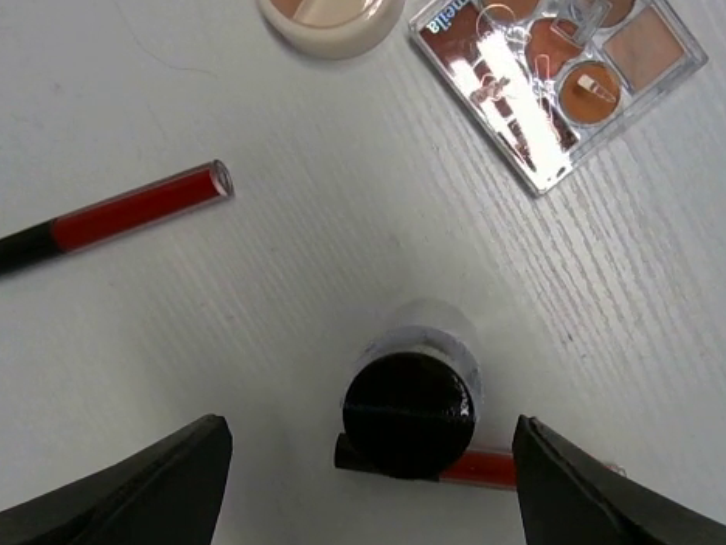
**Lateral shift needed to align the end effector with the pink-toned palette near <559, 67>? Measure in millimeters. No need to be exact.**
right: 58

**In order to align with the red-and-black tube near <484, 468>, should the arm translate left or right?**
right

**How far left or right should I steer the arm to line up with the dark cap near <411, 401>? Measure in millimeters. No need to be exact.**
right: 10

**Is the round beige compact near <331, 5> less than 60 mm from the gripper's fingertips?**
Nope

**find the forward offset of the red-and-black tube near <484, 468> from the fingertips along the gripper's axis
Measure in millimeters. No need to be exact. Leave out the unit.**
27

